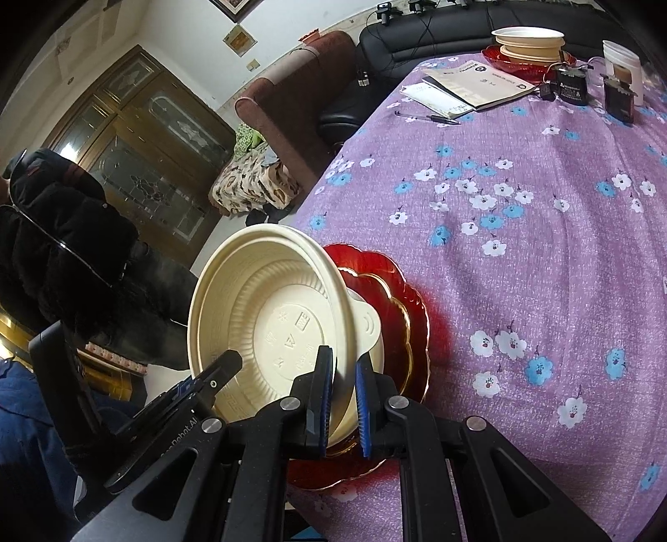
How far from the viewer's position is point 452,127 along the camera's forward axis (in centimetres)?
28.6

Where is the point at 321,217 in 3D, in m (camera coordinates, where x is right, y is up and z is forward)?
(-0.024, 0.089, 0.322)

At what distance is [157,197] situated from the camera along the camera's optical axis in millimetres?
2206

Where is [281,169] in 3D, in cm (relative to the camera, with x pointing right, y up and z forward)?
(-36.4, 72.6, 144.4)

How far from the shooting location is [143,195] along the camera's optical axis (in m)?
2.063

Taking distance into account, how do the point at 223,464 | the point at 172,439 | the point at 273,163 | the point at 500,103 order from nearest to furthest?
1. the point at 223,464
2. the point at 172,439
3. the point at 500,103
4. the point at 273,163

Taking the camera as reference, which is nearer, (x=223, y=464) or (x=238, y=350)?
(x=223, y=464)

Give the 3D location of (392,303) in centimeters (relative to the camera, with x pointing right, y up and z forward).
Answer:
(4.0, -1.2, 19.0)

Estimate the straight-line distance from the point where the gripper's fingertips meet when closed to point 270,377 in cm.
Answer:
8.2

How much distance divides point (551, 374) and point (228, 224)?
2.876 m

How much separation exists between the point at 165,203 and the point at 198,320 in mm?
2987

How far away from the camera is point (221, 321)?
18.6 cm

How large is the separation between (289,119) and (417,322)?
4.358 feet

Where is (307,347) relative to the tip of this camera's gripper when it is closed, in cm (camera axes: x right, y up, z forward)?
(-2.4, -0.4, 4.2)

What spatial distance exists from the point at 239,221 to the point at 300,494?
259.7 centimetres

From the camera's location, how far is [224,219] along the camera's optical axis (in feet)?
8.829

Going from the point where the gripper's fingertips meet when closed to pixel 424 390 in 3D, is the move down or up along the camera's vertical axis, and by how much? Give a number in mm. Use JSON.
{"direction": "down", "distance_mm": 22}

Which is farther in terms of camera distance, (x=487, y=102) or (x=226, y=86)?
(x=226, y=86)

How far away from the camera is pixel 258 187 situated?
5.509 feet

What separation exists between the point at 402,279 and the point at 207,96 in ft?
11.320

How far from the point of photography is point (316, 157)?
1.319 metres

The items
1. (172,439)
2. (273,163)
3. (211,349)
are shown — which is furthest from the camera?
(273,163)

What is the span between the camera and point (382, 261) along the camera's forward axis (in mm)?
193

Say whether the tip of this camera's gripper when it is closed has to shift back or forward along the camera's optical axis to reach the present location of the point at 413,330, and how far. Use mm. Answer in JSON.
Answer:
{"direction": "forward", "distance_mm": 37}

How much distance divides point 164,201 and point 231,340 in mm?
3002

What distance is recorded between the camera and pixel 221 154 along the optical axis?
2.679m

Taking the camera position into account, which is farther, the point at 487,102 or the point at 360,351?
the point at 487,102
